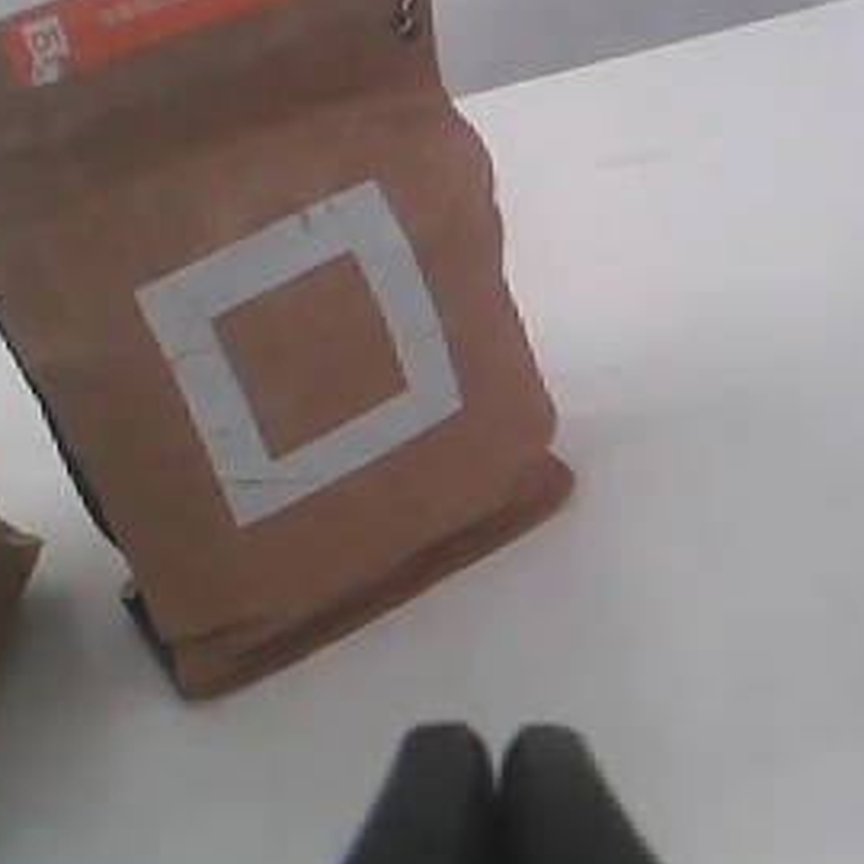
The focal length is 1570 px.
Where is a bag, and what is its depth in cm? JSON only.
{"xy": [206, 174], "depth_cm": 38.0}
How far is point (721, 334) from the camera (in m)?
0.520
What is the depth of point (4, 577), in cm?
47.3
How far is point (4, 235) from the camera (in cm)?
36.4
